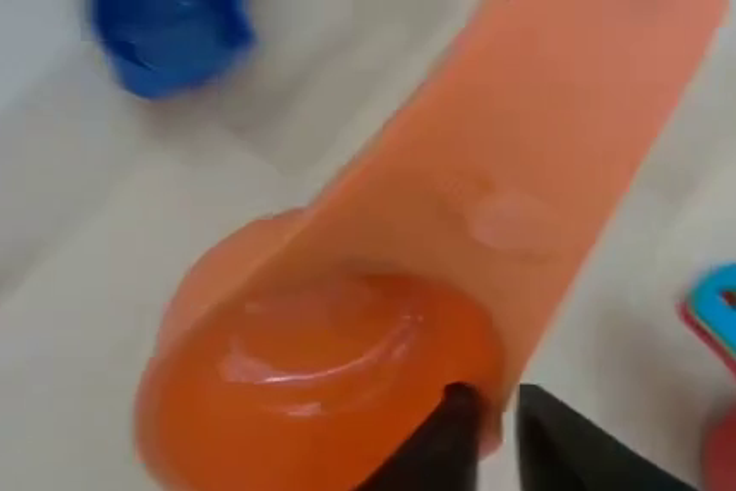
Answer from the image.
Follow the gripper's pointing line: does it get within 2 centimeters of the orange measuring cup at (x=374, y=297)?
No.
